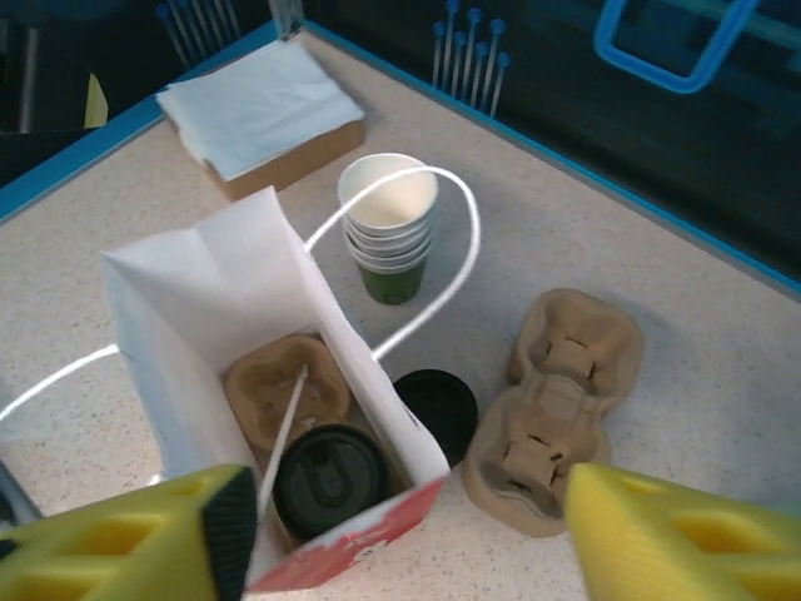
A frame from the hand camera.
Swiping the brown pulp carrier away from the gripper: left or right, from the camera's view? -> left
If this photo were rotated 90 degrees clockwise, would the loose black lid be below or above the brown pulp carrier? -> below
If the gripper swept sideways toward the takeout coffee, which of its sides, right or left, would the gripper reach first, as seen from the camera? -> right
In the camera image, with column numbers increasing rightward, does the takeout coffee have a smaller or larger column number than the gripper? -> smaller
